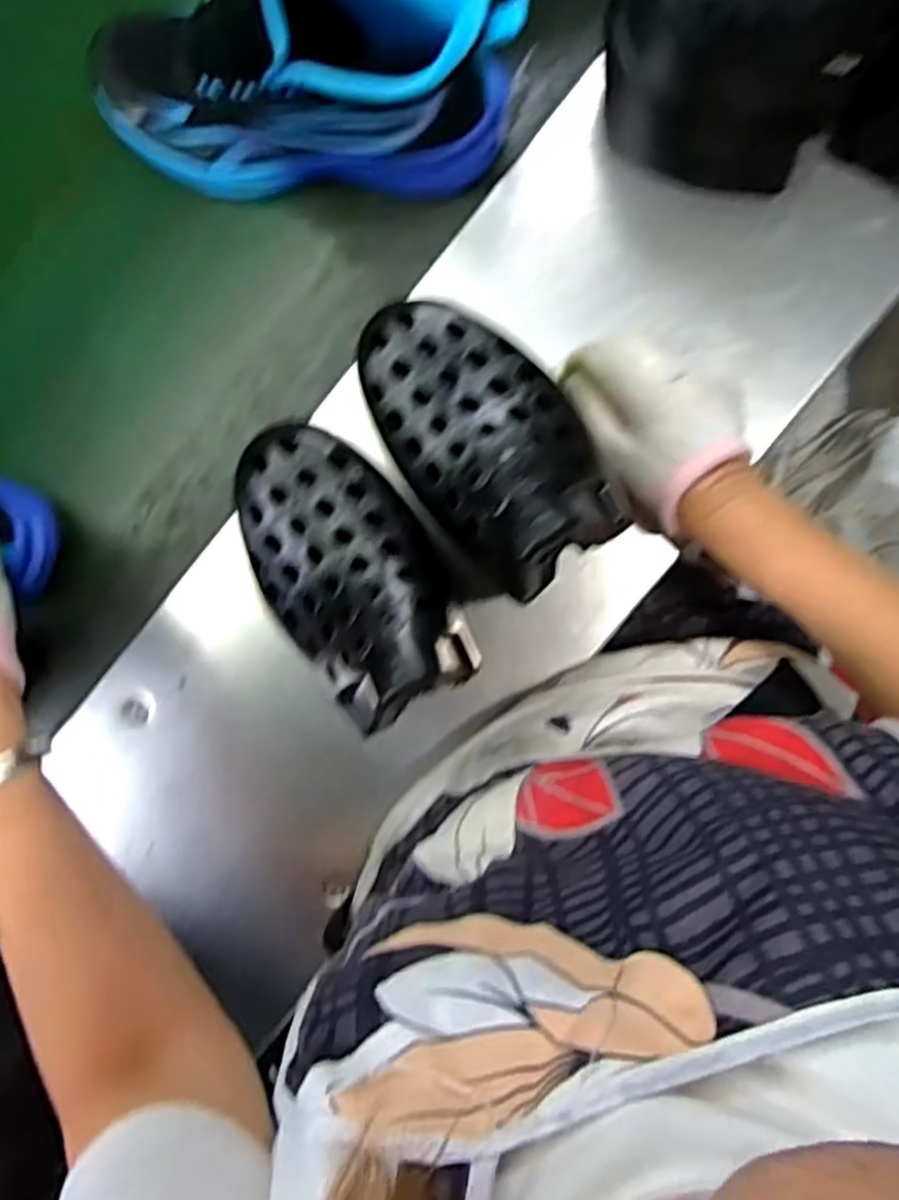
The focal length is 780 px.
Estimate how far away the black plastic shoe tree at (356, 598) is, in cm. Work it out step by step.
Endpoints: (263, 430), (423, 696)
Actual size: about 13.9 cm
Size in the image = sqrt((423 - 263)^2 + (696 - 430)^2) = 310 px
Distance from the camera = focal length * actual size / size in the image = 780 * 13.9 / 310 = 35.0 cm
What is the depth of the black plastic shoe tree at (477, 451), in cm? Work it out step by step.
Endpoints: (393, 303), (583, 550)
Actual size: about 13.6 cm
Size in the image = sqrt((583 - 393)^2 + (550 - 303)^2) = 312 px
Distance from the camera = focal length * actual size / size in the image = 780 * 13.6 / 312 = 34.0 cm
